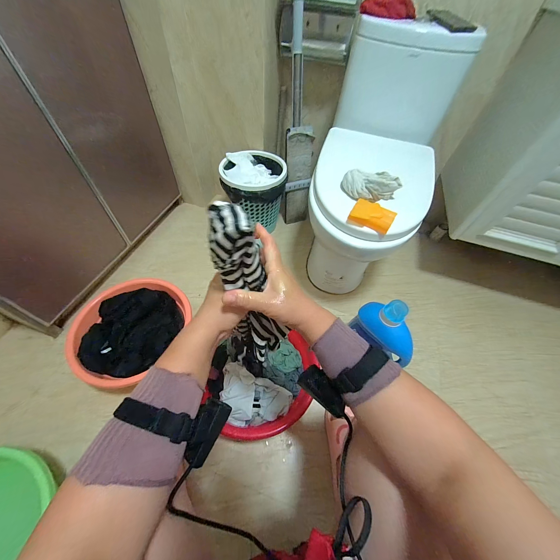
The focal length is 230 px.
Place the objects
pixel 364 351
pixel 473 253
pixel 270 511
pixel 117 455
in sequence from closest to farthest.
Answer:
pixel 117 455, pixel 364 351, pixel 270 511, pixel 473 253

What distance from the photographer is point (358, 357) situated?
0.279 metres

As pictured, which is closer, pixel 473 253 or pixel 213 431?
pixel 213 431

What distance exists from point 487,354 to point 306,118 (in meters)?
1.224

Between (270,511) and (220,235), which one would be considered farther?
(270,511)

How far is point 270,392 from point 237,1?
1.144m

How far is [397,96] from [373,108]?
82 millimetres

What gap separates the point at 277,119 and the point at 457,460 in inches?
47.36

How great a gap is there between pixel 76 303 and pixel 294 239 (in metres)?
0.889

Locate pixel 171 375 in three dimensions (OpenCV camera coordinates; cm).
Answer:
(-12.0, 10.6, 26.0)

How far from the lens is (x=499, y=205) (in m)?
0.678

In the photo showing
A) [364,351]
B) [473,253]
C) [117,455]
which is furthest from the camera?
[473,253]

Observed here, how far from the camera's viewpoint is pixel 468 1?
0.694 metres

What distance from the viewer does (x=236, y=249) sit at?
250 millimetres

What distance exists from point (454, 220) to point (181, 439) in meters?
0.960

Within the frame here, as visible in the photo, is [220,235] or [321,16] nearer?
[220,235]

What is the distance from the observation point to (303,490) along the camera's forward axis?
0.617 meters

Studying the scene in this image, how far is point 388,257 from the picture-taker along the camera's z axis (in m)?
1.054

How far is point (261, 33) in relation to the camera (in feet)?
2.399

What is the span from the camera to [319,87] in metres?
0.946

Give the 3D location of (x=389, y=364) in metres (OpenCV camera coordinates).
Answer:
(0.129, 0.099, 0.276)

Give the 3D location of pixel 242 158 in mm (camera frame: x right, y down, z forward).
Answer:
(-154, -496, 961)

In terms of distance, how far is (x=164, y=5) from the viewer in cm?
67.8
